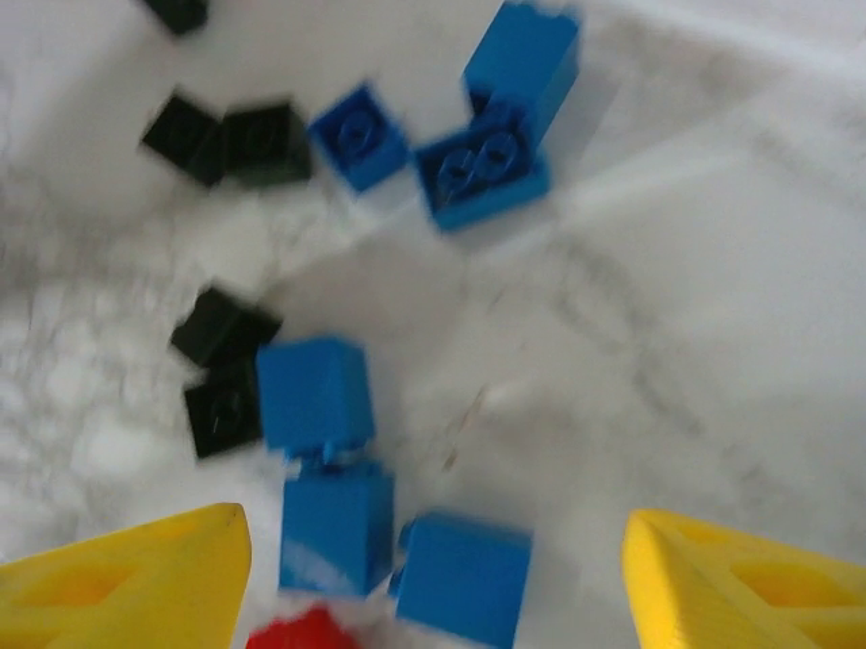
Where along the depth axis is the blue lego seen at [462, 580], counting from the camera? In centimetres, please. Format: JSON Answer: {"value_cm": 16.7}
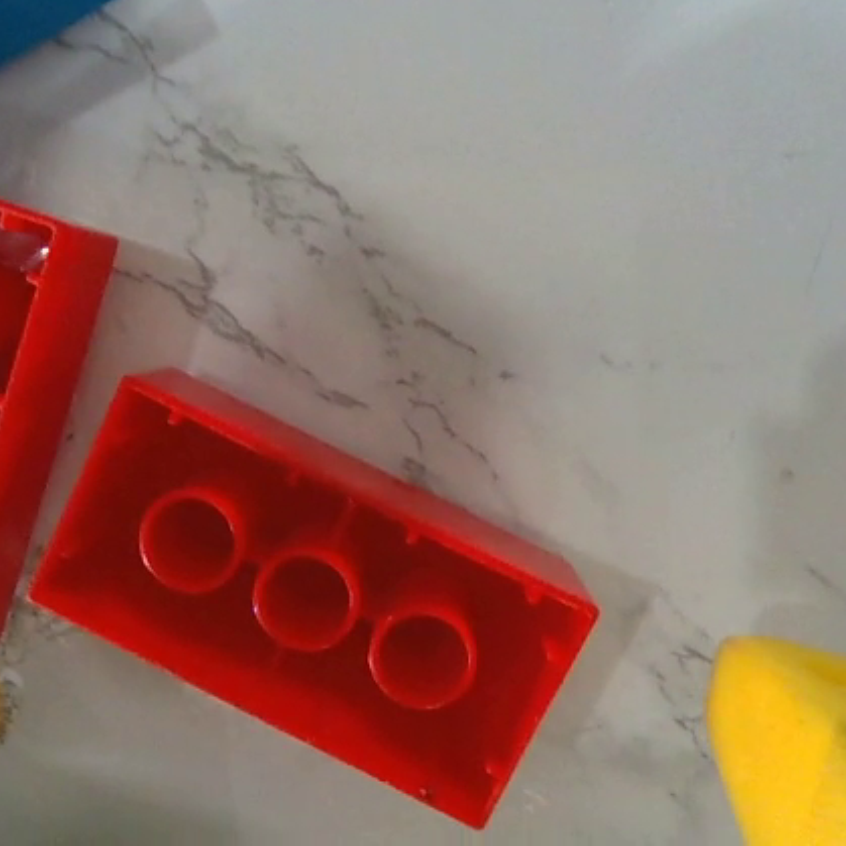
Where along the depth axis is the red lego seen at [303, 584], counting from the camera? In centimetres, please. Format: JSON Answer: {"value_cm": 10.3}
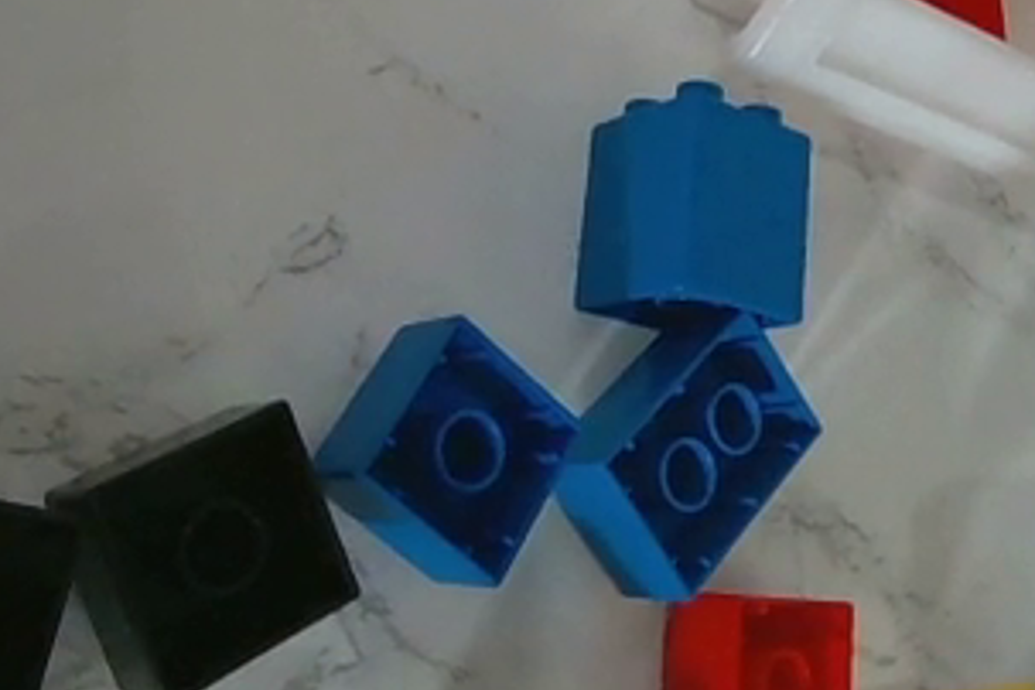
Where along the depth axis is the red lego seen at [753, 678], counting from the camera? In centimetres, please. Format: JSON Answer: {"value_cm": 24.5}
